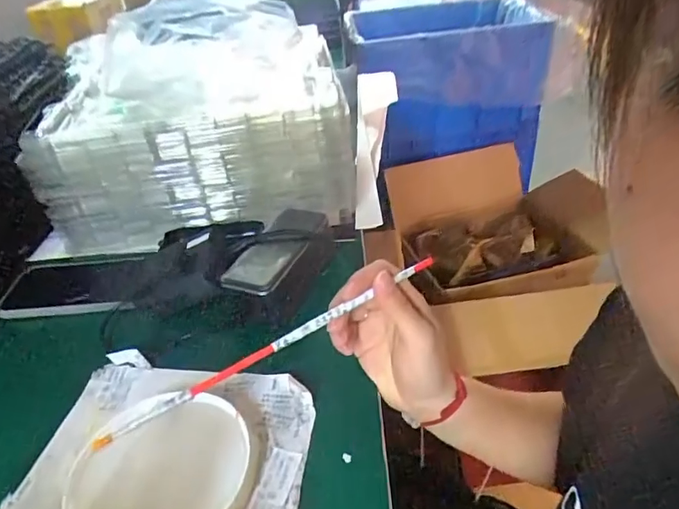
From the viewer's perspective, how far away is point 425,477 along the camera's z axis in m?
0.630

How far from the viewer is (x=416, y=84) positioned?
1238 millimetres

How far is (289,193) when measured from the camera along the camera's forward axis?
563mm

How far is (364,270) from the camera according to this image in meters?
0.357

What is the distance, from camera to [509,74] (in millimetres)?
1367

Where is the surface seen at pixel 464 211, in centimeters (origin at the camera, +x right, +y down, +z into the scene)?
(39.7, -13.5, 156.6)

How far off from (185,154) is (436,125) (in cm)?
99.9

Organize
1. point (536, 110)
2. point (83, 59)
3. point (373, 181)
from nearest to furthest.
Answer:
point (373, 181) < point (83, 59) < point (536, 110)

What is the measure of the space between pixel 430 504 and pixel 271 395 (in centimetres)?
34.9

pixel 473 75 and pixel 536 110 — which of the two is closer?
pixel 473 75

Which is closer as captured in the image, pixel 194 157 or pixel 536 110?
pixel 194 157

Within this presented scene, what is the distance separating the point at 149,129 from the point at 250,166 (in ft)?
0.348

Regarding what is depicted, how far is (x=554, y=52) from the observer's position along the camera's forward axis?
4.335 feet

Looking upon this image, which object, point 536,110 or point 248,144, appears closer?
point 248,144

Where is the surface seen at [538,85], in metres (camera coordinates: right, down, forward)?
(0.582, -0.493, 1.443)

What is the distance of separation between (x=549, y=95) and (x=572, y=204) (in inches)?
13.68

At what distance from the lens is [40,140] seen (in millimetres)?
485

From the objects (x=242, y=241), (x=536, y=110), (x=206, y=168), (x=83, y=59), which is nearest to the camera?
(x=242, y=241)

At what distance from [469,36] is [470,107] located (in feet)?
0.684

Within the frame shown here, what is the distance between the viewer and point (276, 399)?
0.385 m

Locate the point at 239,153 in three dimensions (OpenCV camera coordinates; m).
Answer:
(-0.104, -0.105, 0.514)

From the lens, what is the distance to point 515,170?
5.215 feet

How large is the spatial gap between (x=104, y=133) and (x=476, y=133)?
1.170m
